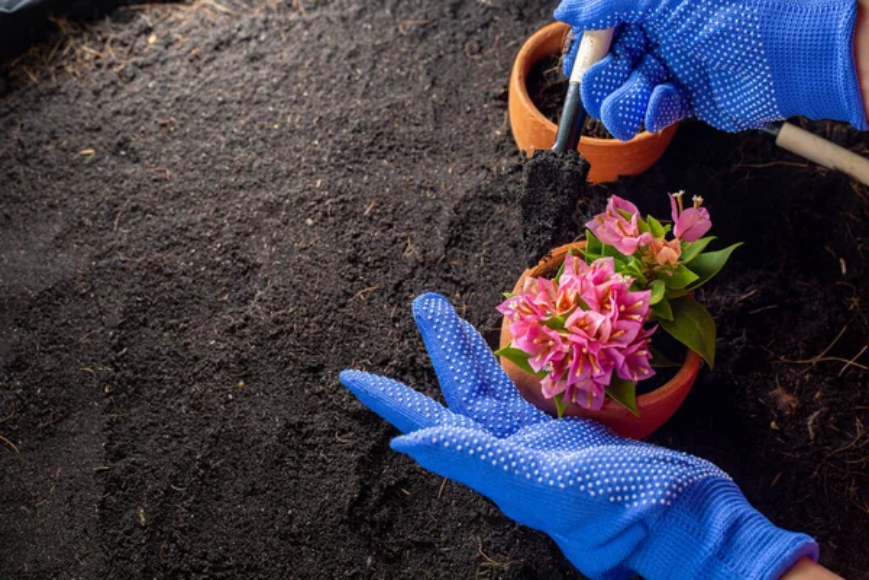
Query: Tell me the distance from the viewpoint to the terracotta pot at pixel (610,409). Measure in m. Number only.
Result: 0.682
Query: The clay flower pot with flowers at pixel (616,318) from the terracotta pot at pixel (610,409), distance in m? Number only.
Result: 0.071
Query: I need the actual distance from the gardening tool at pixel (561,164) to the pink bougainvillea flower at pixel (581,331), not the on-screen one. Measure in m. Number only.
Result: 0.125
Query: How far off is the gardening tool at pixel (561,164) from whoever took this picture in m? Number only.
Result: 0.711
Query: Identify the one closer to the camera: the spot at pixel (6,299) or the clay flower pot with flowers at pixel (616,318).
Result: clay flower pot with flowers at pixel (616,318)
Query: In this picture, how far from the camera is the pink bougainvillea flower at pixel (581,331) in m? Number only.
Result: 0.627
